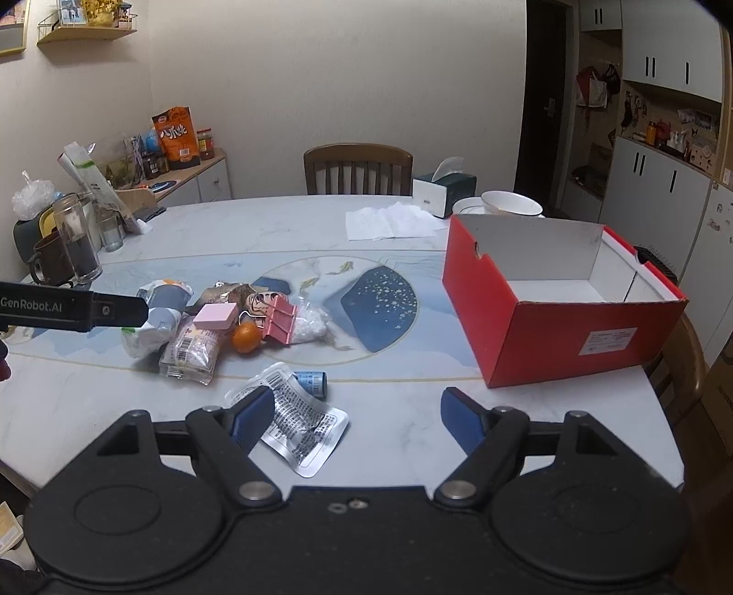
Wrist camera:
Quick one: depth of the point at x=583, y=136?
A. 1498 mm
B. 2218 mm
B.
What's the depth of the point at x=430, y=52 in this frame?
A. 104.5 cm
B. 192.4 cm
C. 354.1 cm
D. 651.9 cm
A.
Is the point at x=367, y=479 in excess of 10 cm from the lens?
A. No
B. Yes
B.
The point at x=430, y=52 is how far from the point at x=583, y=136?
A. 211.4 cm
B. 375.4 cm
A.
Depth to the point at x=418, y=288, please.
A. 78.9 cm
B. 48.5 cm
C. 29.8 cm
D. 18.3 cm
B.
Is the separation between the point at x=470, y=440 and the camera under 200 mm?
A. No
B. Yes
B.
